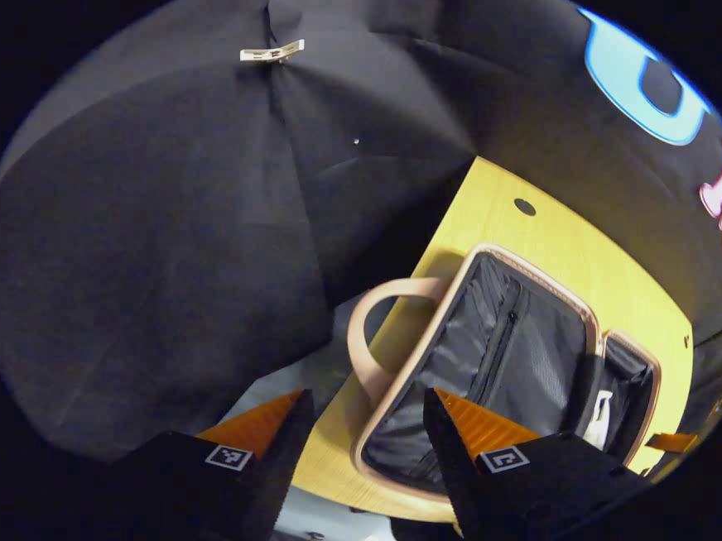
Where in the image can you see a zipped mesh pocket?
(513,343)

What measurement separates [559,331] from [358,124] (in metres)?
0.54

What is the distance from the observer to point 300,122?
39.0 centimetres

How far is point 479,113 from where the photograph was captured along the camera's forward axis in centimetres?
44.4

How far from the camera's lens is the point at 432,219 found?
84.0 cm

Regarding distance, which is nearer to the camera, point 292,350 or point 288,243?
point 288,243

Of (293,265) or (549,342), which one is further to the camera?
(293,265)

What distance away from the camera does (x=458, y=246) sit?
1.254ft

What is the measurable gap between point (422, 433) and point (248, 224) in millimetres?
431

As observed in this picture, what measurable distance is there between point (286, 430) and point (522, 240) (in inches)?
18.73

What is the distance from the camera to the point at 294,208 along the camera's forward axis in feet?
1.54

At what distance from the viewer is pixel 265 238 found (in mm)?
478

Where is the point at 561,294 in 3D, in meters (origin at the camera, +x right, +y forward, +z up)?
(0.261, 0.276, -0.034)

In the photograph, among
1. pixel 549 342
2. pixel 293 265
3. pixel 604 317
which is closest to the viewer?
pixel 549 342

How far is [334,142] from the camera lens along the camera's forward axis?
495 millimetres

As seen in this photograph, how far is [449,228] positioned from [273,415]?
379 millimetres

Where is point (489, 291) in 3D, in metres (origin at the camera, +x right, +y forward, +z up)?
(0.140, 0.269, -0.026)

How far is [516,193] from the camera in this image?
499 millimetres
